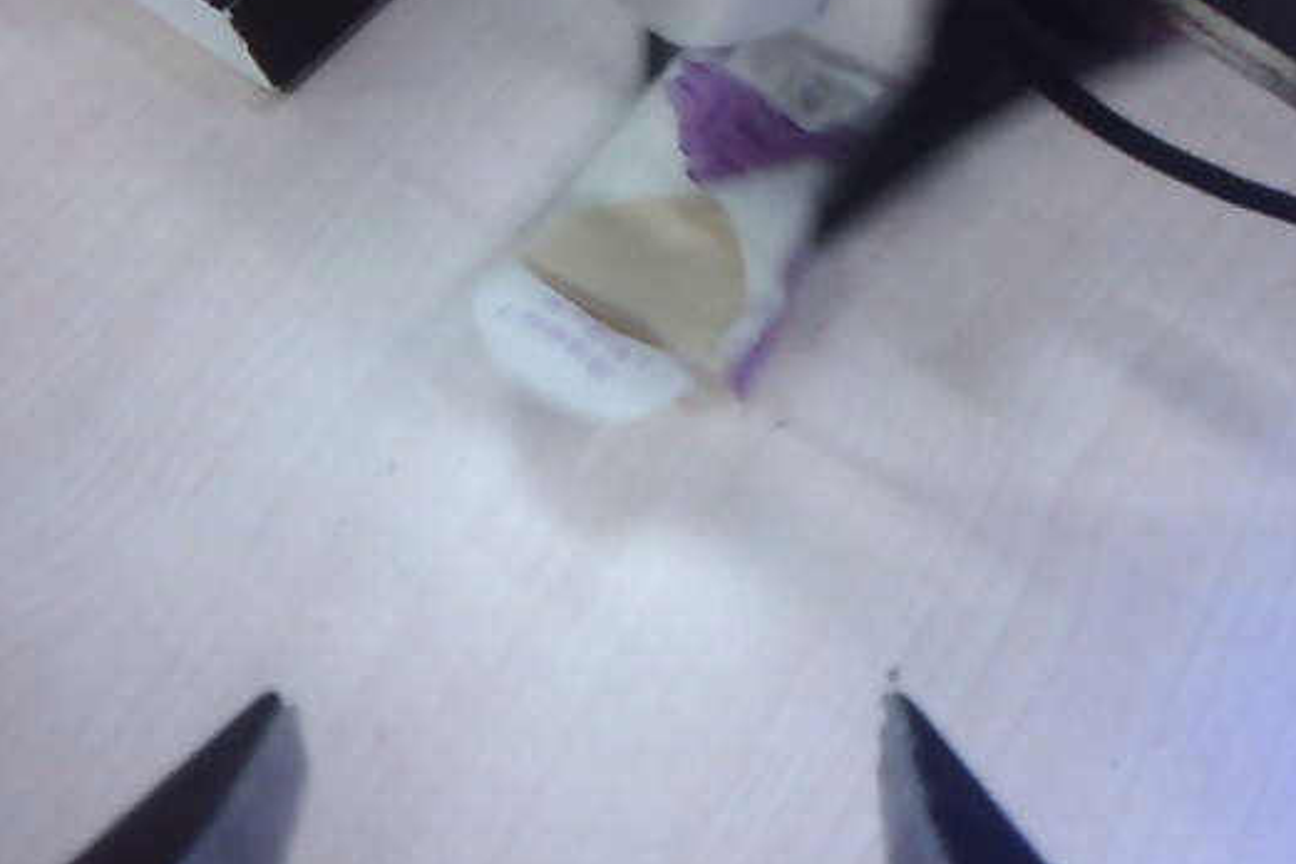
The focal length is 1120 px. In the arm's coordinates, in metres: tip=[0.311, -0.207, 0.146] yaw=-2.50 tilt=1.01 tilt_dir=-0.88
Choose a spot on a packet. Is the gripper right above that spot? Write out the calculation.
Packet: at (696, 254)
Spot straight below the gripper: (684, 824)
Offset right in the picture ≈ 0.003 m
Offset up in the picture ≈ 0.105 m
Picture right, in the arm's axes = (cos(yaw), sin(yaw)) = (cos(-2.50), sin(-2.50)) = (-0.801, -0.598)
Picture up, in the arm's axes = (-sin(yaw), cos(yaw)) = (0.598, -0.801)
Move = offset right * picture right + offset up * picture up = 0.003 * (-0.801, -0.598) + 0.105 * (0.598, -0.801) = (0.060, -0.086) m
New position = tip + move = (0.311, -0.207) + (0.060, -0.086) = (0.371, -0.293) m
Distance to move = sqrt(0.060^2 + (-0.086)^2) = 0.105 m
Lined up (within 0.02 m)? 0.105 >= 0.02, so no
